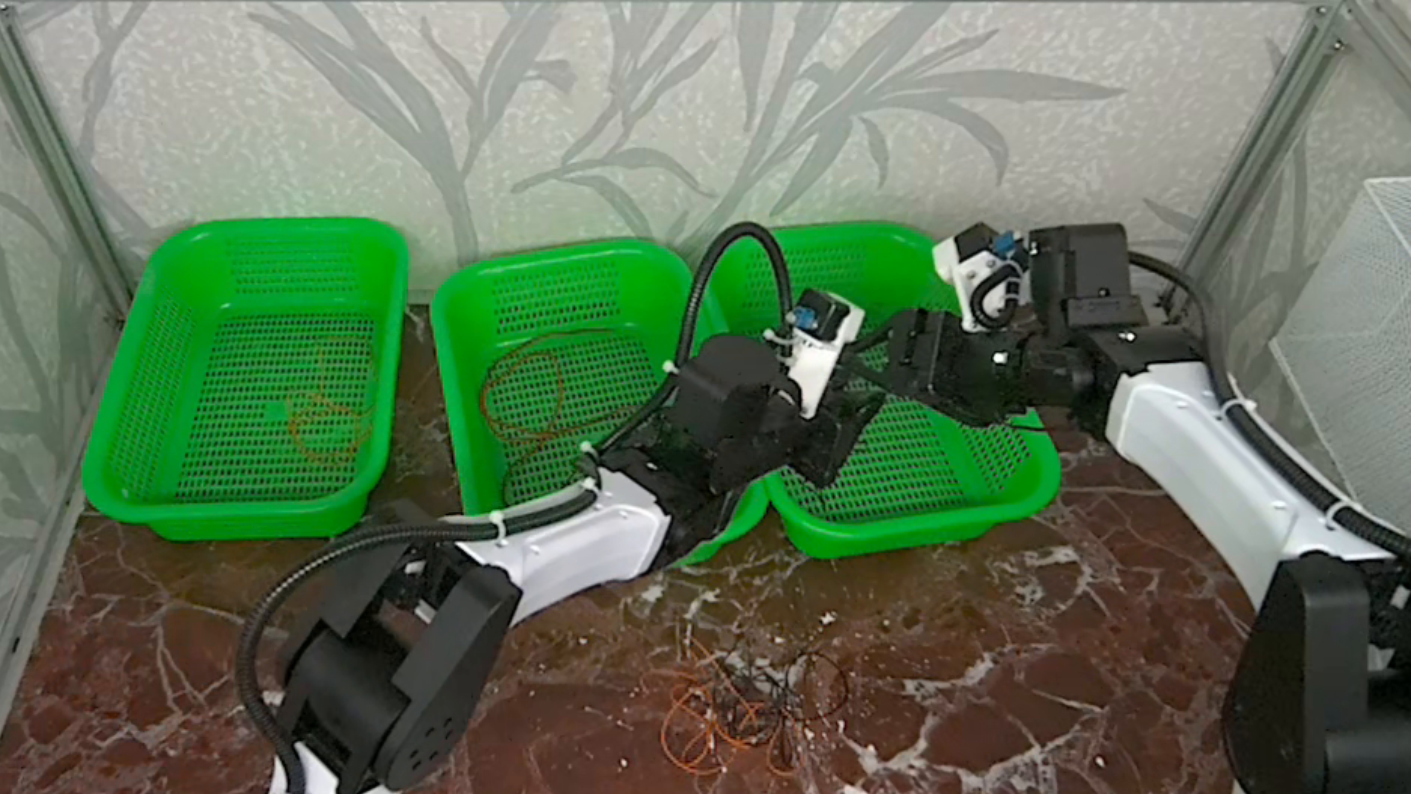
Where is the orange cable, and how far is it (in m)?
(319, 418), 1.128 m
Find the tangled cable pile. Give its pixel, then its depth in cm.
(728, 695), 93.0 cm
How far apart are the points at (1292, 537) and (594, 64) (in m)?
0.735
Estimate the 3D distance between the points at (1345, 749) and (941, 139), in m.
0.758
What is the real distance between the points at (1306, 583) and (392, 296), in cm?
83.6
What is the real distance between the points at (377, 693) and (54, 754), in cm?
50.2
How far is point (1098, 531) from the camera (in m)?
1.049
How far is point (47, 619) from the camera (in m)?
0.990
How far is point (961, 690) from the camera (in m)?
0.948
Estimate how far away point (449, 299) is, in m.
1.129
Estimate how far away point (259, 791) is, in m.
0.890
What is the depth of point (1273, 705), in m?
0.518
